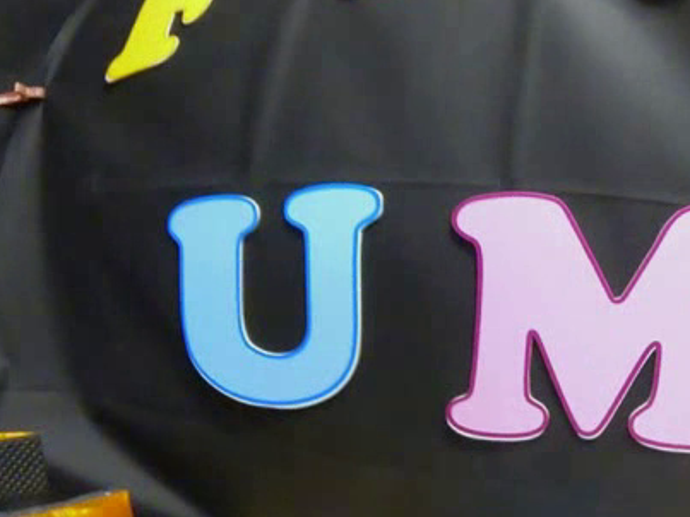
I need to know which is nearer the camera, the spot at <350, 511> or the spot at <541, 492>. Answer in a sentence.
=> The spot at <541, 492> is in front.
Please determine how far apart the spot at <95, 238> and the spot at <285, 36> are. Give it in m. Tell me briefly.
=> Just about 0.491 m.
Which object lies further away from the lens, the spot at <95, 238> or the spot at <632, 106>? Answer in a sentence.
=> The farther one is the spot at <95, 238>.
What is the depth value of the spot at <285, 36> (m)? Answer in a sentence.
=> The depth is 0.814 m.
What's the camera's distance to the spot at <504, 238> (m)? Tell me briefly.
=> Somewhere near 0.622 m.
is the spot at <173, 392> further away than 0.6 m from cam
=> Yep
